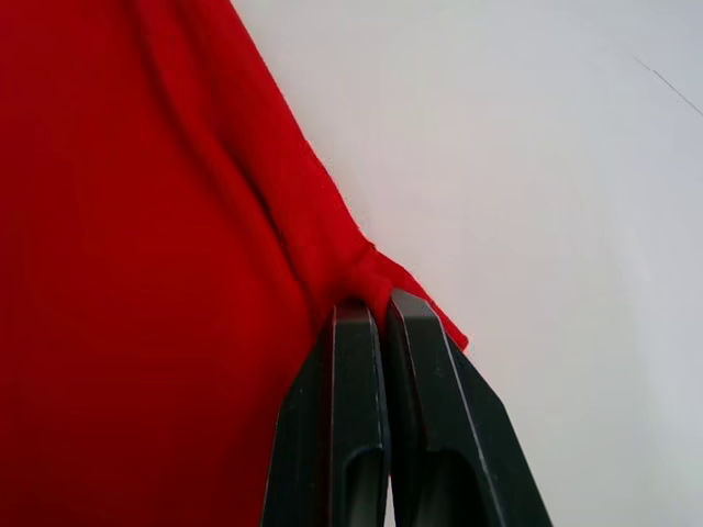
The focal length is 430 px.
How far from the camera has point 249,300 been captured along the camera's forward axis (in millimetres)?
99

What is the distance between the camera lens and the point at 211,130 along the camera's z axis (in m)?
0.109

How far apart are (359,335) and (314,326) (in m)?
0.025

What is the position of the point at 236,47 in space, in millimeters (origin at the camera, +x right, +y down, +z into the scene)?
(-31, -57, 115)

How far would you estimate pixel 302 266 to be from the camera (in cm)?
9.8

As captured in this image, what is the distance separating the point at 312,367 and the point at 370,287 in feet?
0.071

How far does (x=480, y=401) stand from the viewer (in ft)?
0.202

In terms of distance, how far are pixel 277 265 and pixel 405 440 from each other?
53 mm

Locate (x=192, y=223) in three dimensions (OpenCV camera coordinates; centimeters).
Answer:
(-3.9, -0.9, 10.5)

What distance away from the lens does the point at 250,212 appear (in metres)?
0.103

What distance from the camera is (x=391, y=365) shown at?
0.070 metres

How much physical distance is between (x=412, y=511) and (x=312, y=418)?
2.0 cm

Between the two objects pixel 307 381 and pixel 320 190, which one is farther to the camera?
pixel 320 190

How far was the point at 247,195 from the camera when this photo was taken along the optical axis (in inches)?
4.08

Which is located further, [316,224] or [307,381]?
[316,224]

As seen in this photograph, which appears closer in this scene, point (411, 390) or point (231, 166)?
point (411, 390)

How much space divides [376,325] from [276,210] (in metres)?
0.041

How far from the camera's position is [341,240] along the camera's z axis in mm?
97

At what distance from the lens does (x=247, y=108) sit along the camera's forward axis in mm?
107

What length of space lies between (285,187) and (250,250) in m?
0.017

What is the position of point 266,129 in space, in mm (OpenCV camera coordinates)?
(-21, -32, 105)
